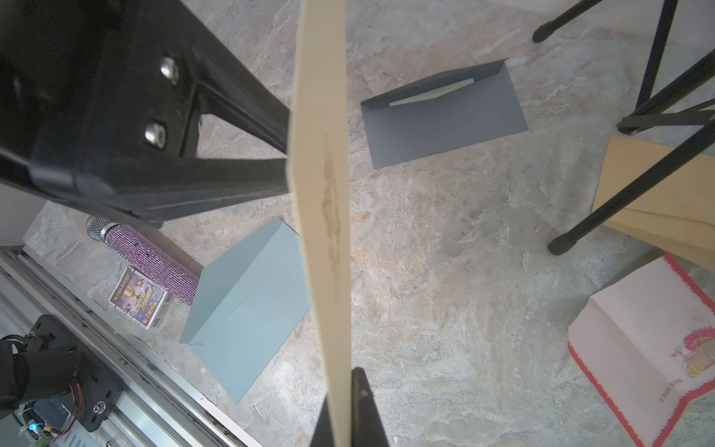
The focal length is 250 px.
Next, the distance between the surface at (134, 241) and the surface at (54, 200). I need it in centimeters.
Answer: Just about 38.3 cm.
Check if the surface at (54, 200) is closer to camera than the surface at (134, 241). Yes or no?
Answer: Yes.
If I'm looking through this camera, how far away is the surface at (386, 280) in centimeters?
Answer: 34.7 cm or so.
Work out how far the surface at (369, 374) is from the camera's viewpoint. I need it in centimeters.
Answer: Its depth is about 32.5 cm.
Can you tell how far the surface at (91, 287) is from the camera in centimeters?
Answer: Maybe 42.7 cm.
What distance separates the surface at (461, 398) from the camera in centimeters?
Answer: Roughly 30.3 cm.
Let me know the depth of the surface at (542, 16). I need it in centimeters.
Answer: 38.8 cm.
